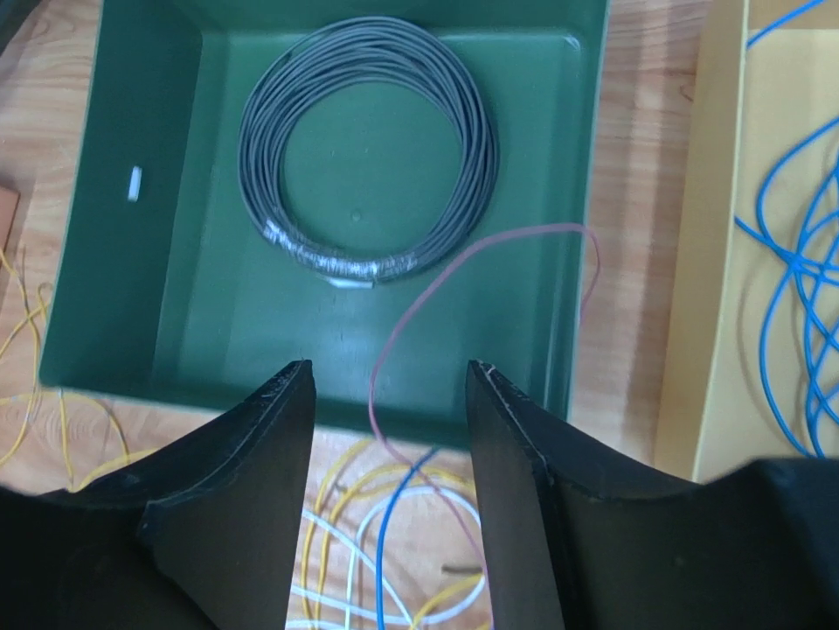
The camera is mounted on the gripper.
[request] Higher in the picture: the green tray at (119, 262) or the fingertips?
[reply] the green tray at (119, 262)
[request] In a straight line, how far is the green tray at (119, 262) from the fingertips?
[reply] 157 mm
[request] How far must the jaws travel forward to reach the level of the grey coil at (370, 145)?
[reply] 146 mm
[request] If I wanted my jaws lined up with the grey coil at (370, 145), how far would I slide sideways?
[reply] left 8 mm
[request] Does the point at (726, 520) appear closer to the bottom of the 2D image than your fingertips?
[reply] yes
